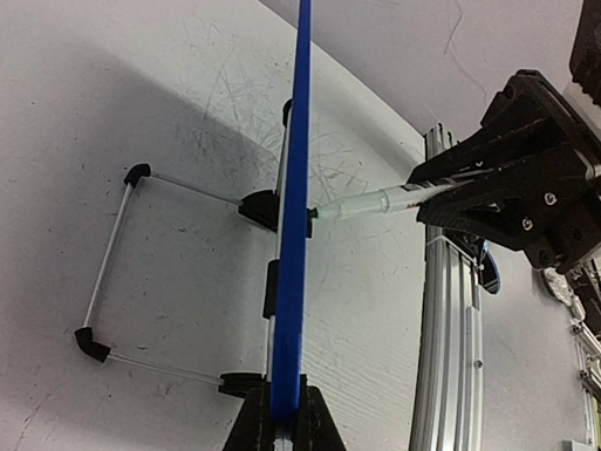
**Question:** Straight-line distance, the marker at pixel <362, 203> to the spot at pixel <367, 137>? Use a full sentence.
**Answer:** Between the marker at pixel <362, 203> and the spot at pixel <367, 137>, the distance is 44.2 cm.

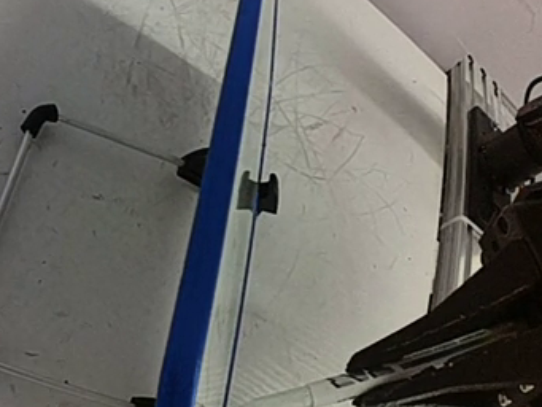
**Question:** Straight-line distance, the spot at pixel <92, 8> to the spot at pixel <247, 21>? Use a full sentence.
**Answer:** Between the spot at pixel <92, 8> and the spot at pixel <247, 21>, the distance is 29.2 cm.

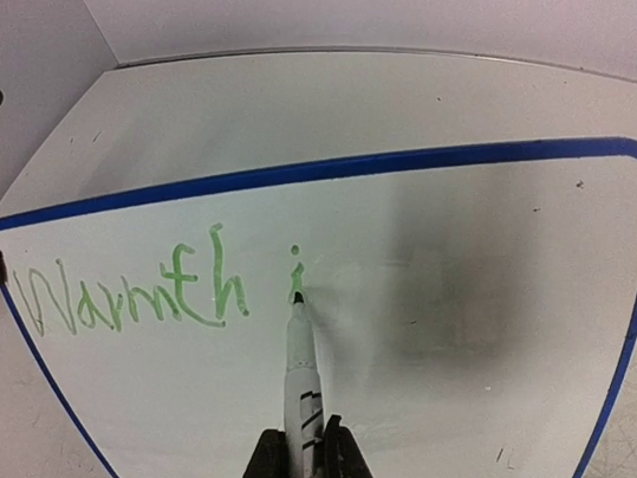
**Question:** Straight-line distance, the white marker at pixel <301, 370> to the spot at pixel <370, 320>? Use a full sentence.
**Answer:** Between the white marker at pixel <301, 370> and the spot at pixel <370, 320>, the distance is 4.2 cm.

